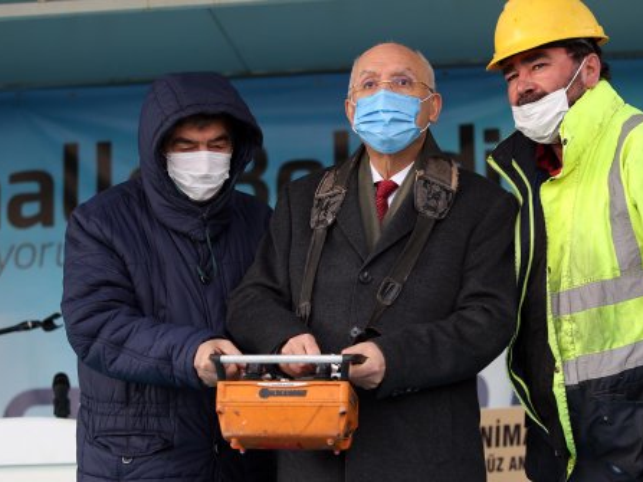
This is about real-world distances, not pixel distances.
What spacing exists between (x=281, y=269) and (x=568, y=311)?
734 millimetres

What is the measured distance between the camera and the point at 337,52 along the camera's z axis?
5797mm

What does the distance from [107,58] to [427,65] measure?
2923 millimetres

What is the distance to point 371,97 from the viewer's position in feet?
10.3

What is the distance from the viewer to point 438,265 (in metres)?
2.93

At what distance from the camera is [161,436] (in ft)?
10.4

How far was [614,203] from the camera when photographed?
2.87 m

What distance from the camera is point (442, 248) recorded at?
2951 millimetres

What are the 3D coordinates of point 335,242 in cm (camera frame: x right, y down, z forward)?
(4, 0, 304)

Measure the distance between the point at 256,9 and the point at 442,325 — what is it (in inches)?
109

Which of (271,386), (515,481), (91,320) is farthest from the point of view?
(515,481)

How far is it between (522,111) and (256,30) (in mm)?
2613

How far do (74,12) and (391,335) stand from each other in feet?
9.61

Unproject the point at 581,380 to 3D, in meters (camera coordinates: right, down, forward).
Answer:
(0.63, 0.34, 2.90)

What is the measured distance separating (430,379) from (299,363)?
32 cm

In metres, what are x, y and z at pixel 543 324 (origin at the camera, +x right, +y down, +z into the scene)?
(0.56, 0.21, 3.04)

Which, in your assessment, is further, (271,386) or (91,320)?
(91,320)

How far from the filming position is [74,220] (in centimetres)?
334

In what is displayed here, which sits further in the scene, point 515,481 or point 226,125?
point 515,481

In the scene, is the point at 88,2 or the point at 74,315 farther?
the point at 88,2

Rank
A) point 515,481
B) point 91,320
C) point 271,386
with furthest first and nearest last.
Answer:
point 515,481
point 91,320
point 271,386

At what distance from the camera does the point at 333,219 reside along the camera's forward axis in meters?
3.06

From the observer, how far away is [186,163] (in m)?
3.34
